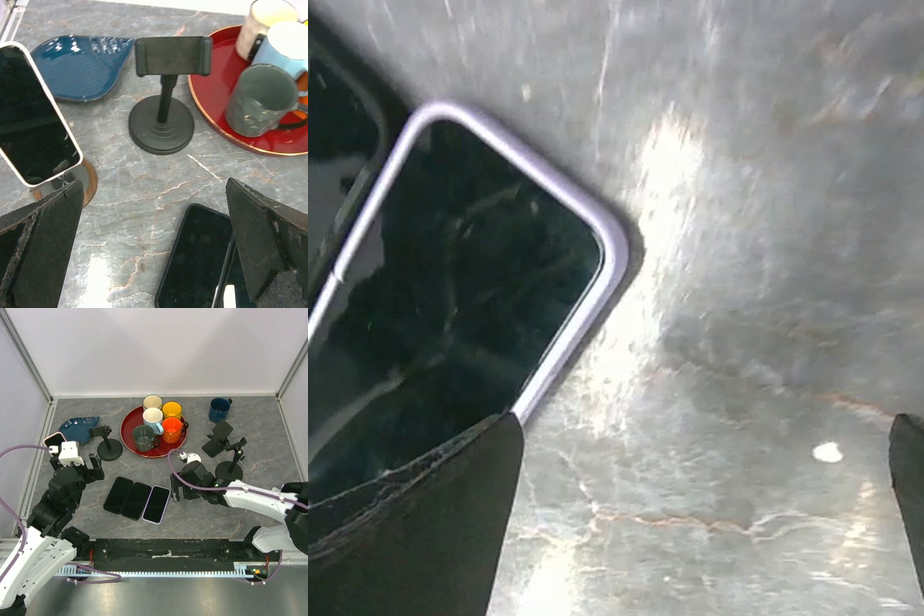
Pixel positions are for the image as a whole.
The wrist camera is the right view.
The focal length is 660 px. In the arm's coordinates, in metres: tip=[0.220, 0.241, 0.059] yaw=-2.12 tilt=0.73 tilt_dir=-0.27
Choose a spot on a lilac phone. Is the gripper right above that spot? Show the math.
Lilac phone: pixel (434, 329)
Where the gripper would land: (741, 383)
Gap right in the image ≈ -0.094 m
Gap up in the image ≈ 0.015 m
Image right, in the arm's axes = (cos(yaw), sin(yaw)) = (cos(-2.12), sin(-2.12)) = (-0.522, -0.853)
Image up, in the arm's axes = (-sin(yaw), cos(yaw)) = (0.853, -0.522)
Move = gap right * image right + gap up * image up = -0.094 * (-0.522, -0.853) + 0.015 * (0.853, -0.522) = (0.062, 0.072) m
New position = tip + move = (0.220, 0.241) + (0.062, 0.072) = (0.282, 0.313) m
Length of the move = sqrt(0.062^2 + 0.072^2) = 0.095 m
Lined up (within 0.02 m)? 0.095 >= 0.02, so no
